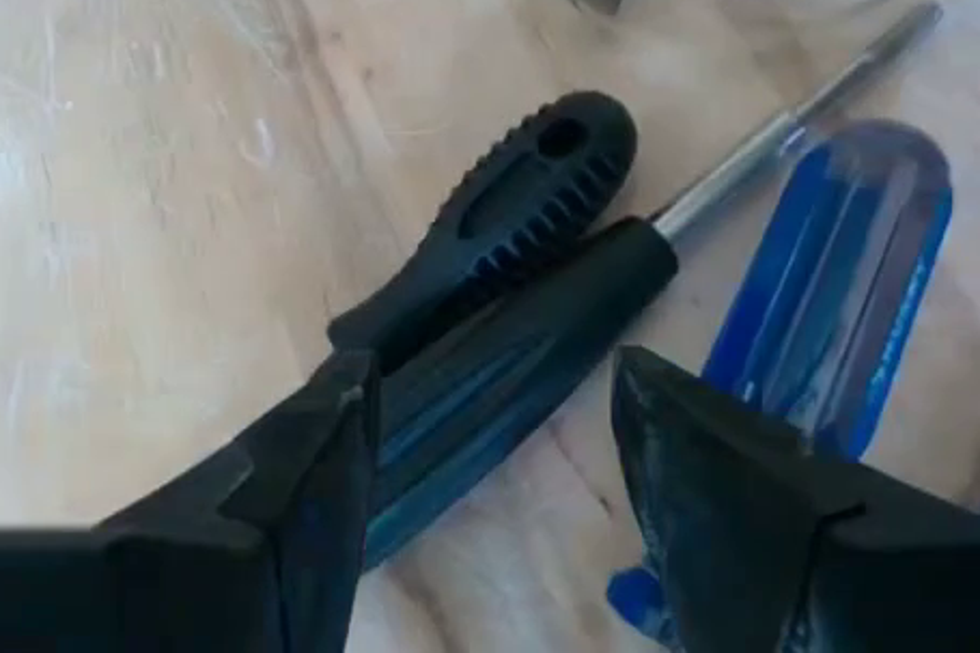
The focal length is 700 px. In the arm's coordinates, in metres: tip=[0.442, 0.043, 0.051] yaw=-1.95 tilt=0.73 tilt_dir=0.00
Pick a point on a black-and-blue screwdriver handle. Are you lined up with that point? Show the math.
Black-and-blue screwdriver handle: at (479, 384)
Going straight down, the gripper lands at: (539, 402)
Gap right in the picture ≈ -0.011 m
Gap up in the picture ≈ 0.003 m
Picture right, in the arm's axes = (cos(yaw), sin(yaw)) = (cos(-1.95), sin(-1.95)) = (-0.370, -0.929)
Picture up, in the arm's axes = (-sin(yaw), cos(yaw)) = (0.929, -0.370)
Move = gap right × picture right + gap up × picture up = -0.011 × (-0.370, -0.929) + 0.003 × (0.929, -0.370) = (0.007, 0.009) m
Target = tip + move = (0.442, 0.043) + (0.007, 0.009) = (0.449, 0.052) m
Distance to move = √(0.007² + 0.009²) = 0.011 m
Lined up (within 0.02 m)? 0.011 < 0.02, so yes
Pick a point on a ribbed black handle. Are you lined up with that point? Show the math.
Ribbed black handle: at (522, 179)
Going straight down, the gripper lands at: (539, 402)
Gap right in the picture ≈ 0.000 m
Gap up in the picture ≈ 0.047 m
Picture right, in the arm's axes = (cos(yaw), sin(yaw)) = (cos(-1.95), sin(-1.95)) = (-0.370, -0.929)
Picture up, in the arm's axes = (-sin(yaw), cos(yaw)) = (0.929, -0.370)
Move = gap right × picture right + gap up × picture up = 0.000 × (-0.370, -0.929) + 0.047 × (0.929, -0.370) = (0.044, -0.017) m
Target = tip + move = (0.442, 0.043) + (0.044, -0.017) = (0.486, 0.026) m
Distance to move = √(0.044² + (-0.017)²) = 0.047 m
Lined up (within 0.02 m)? 0.047 ≥ 0.02, so no
